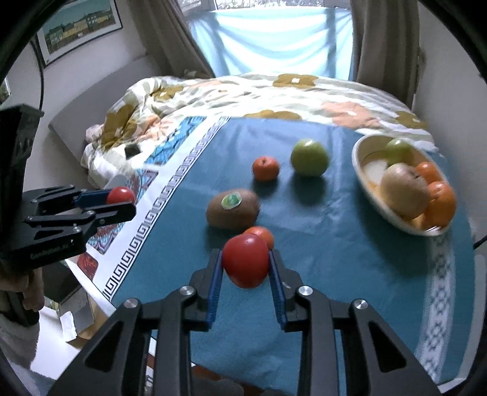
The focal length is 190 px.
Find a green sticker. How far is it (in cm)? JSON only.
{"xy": [232, 200], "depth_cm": 20.6}
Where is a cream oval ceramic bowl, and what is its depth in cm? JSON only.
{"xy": [362, 180], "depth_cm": 19.6}
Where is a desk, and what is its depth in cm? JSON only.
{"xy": [320, 259], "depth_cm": 18.6}
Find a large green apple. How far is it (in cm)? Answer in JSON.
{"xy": [310, 158], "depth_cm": 22.4}
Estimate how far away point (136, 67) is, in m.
1.004
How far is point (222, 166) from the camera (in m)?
0.298
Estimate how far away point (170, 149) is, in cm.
35.6
